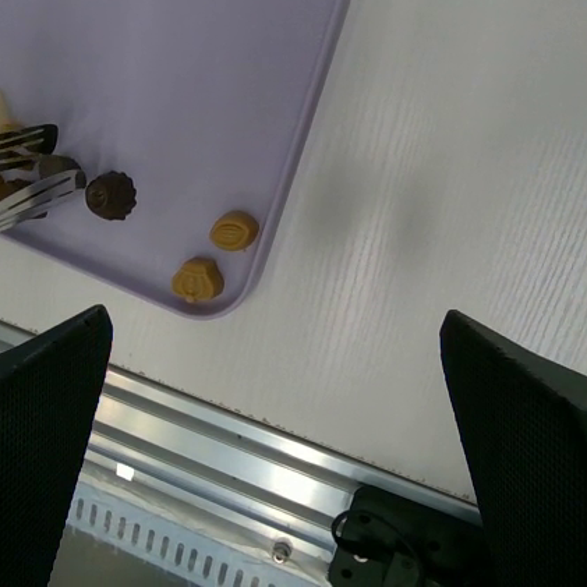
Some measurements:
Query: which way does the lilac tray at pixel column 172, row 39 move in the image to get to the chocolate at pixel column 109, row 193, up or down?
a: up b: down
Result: b
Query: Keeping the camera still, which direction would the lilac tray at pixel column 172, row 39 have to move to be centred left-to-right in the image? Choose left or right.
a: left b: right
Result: b
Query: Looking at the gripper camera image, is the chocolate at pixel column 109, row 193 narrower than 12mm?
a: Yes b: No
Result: b
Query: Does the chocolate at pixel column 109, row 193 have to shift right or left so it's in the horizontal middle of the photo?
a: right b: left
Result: a
